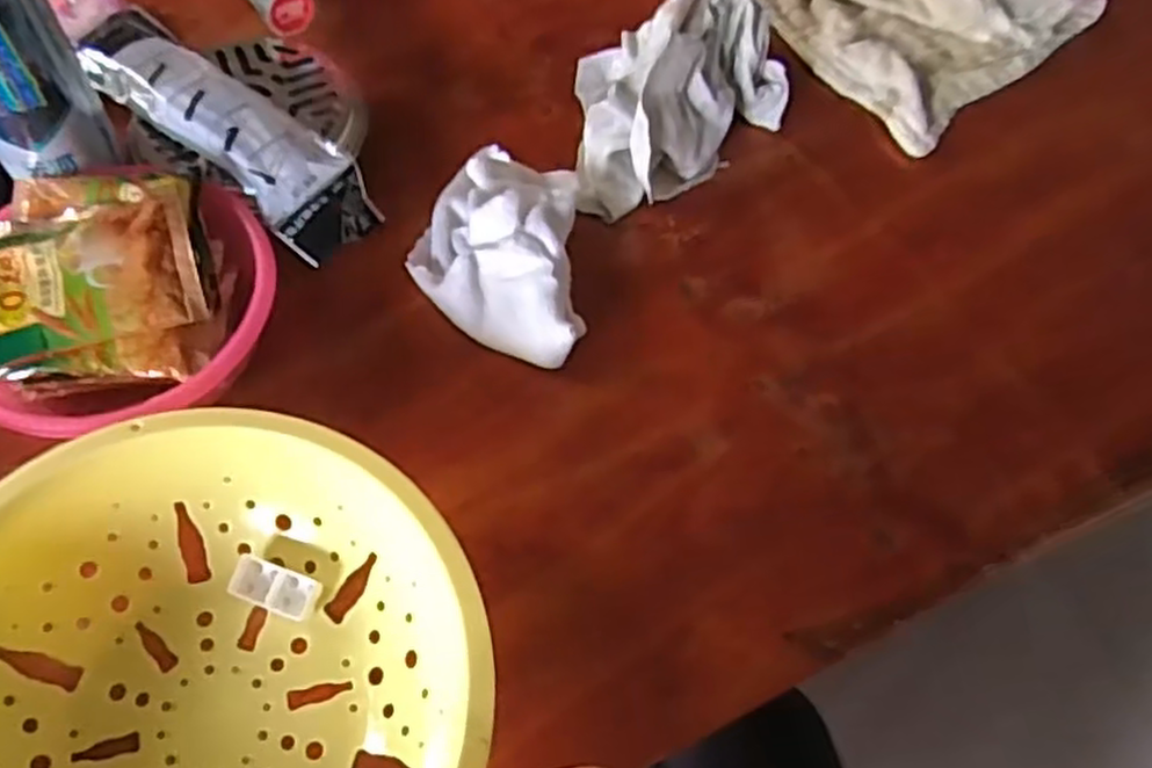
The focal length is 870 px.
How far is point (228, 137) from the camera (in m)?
0.499
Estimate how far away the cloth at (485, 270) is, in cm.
50.2
